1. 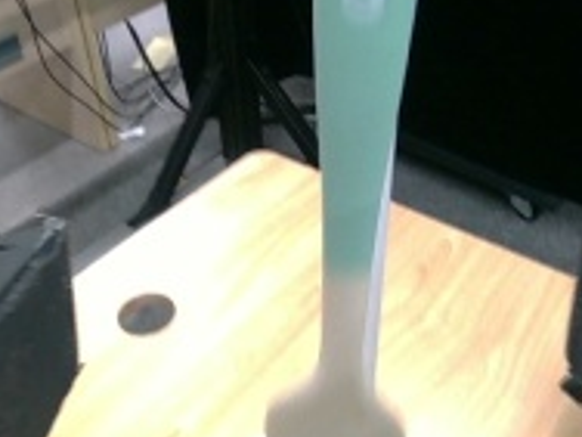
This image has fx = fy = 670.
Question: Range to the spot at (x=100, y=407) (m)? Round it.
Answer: about 0.5 m

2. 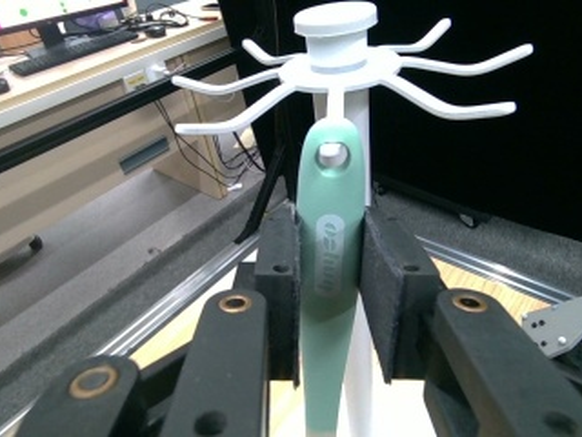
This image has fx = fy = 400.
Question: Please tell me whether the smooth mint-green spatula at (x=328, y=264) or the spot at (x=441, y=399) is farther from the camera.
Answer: the smooth mint-green spatula at (x=328, y=264)

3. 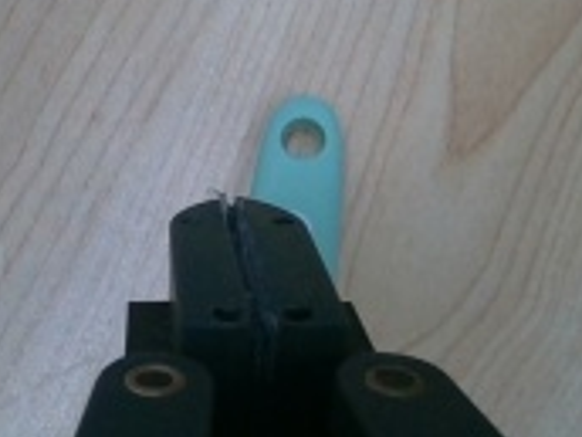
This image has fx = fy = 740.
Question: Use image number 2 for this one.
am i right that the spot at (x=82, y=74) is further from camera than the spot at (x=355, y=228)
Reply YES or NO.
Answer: YES

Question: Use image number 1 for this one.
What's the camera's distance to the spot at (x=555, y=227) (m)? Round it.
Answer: about 1.6 m

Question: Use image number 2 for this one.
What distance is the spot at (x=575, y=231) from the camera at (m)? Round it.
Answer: about 1.2 m

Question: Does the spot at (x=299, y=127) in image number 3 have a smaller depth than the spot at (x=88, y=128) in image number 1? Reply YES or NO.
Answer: YES

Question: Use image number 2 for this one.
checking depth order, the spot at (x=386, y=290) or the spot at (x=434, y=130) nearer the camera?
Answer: the spot at (x=386, y=290)

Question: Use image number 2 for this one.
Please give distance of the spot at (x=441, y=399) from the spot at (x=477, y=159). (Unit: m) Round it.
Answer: about 1.4 m

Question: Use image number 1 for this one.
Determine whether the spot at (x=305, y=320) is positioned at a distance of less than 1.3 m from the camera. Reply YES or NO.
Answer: YES

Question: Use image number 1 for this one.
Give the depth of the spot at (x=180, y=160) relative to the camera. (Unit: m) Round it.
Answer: about 1.5 m

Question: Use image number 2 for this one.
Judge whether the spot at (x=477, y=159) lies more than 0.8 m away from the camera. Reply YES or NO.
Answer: YES

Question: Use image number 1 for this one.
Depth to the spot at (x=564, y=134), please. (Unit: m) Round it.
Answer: about 1.4 m

